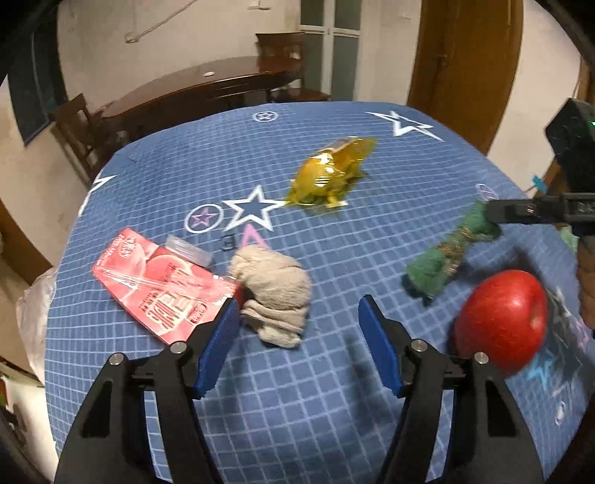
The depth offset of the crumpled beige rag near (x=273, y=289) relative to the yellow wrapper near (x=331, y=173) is -7.4 centimeters.
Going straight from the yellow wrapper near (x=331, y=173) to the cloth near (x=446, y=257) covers 12.4 centimeters.
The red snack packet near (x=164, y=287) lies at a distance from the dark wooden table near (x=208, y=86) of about 83.3 centimeters.
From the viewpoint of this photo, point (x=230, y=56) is 132.3 centimeters away.
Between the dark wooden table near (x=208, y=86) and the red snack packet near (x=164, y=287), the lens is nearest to the red snack packet.
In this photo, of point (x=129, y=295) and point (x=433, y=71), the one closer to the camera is point (x=129, y=295).
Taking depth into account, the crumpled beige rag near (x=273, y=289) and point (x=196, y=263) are 6.5 centimeters apart.
